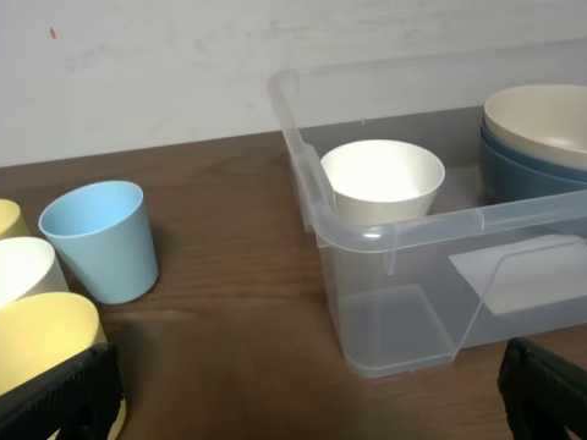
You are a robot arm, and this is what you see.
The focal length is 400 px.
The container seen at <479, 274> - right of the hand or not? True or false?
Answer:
true
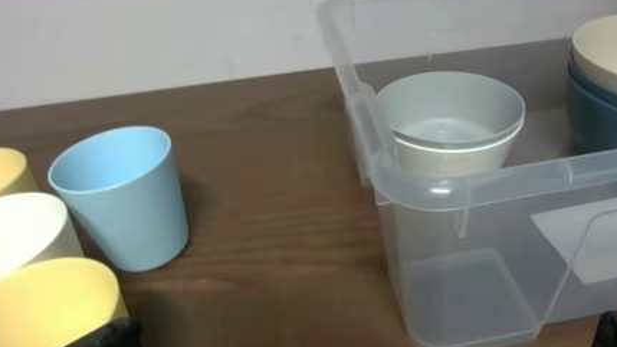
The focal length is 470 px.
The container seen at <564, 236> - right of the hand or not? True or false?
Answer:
true
